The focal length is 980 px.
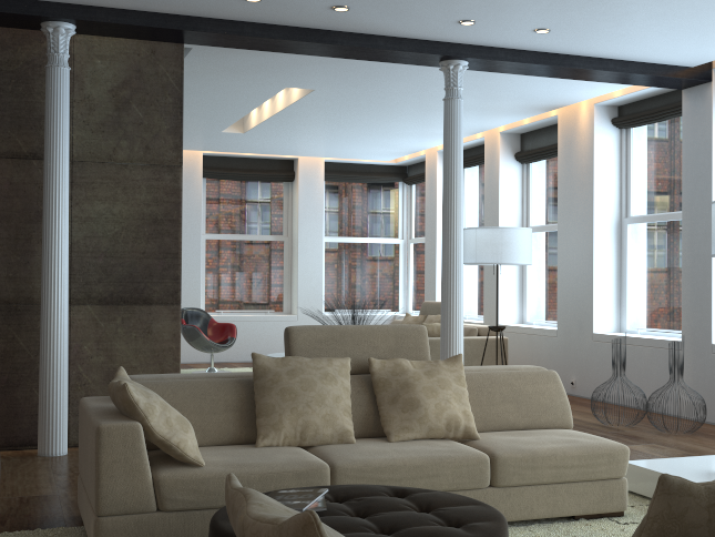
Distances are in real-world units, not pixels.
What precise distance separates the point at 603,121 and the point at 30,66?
18.8 ft

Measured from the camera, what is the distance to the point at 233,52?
310 inches

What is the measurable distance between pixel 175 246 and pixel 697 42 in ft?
13.7

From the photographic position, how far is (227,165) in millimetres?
14446

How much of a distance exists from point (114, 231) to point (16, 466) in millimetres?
1761

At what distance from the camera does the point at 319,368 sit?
4.87m

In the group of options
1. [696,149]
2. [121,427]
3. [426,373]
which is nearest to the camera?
[121,427]

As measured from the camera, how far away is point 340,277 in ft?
49.5

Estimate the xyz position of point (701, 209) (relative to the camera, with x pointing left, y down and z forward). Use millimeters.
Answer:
(-2948, -509, 8380)

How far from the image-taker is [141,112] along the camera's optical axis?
710 centimetres

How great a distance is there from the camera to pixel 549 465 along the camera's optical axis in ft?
15.4

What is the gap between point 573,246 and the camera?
405 inches

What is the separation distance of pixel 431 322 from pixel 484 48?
14.6 feet

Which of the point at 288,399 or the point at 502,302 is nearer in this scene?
the point at 288,399

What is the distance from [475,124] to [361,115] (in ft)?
4.62

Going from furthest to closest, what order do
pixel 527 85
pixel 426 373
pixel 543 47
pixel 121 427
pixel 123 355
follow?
pixel 527 85 → pixel 543 47 → pixel 123 355 → pixel 426 373 → pixel 121 427

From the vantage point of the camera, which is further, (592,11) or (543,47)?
(543,47)

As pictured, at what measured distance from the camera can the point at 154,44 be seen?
7131mm

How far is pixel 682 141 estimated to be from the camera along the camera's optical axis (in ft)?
28.3

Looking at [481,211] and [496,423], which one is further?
[481,211]

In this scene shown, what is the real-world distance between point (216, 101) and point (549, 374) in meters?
5.69

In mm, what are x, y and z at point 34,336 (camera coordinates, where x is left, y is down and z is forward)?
(2229, 471, 6838)

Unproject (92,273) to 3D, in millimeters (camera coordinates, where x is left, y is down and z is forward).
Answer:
(1869, 35, 6973)
